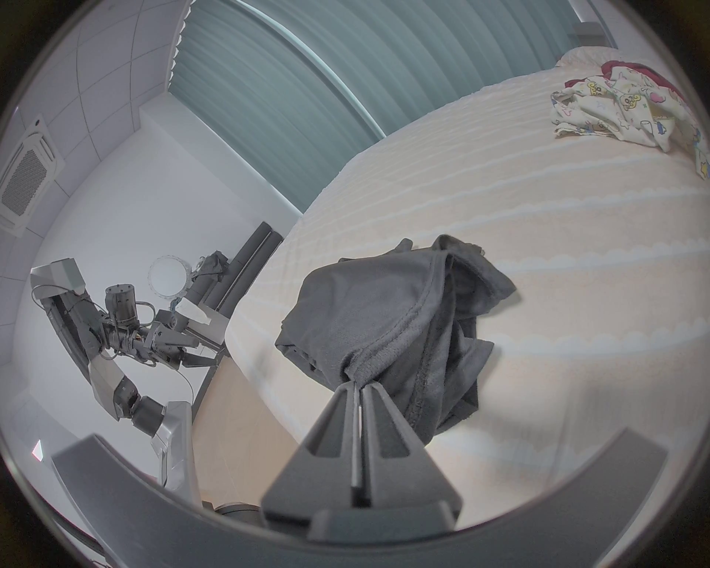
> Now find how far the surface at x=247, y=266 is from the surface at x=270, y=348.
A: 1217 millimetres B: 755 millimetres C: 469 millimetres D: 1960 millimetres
D
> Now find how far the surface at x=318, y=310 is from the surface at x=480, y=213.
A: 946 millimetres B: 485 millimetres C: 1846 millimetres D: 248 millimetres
D
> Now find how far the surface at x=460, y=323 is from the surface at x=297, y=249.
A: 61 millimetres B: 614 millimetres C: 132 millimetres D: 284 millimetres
B
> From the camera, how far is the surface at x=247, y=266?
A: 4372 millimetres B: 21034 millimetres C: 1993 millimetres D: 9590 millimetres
C
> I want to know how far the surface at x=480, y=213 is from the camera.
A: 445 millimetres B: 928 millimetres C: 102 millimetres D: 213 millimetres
D
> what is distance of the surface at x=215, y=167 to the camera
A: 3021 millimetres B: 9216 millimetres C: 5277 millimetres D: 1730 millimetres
D
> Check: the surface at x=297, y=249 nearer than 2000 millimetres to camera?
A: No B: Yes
B
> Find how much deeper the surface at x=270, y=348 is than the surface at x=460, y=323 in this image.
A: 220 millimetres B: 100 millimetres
A
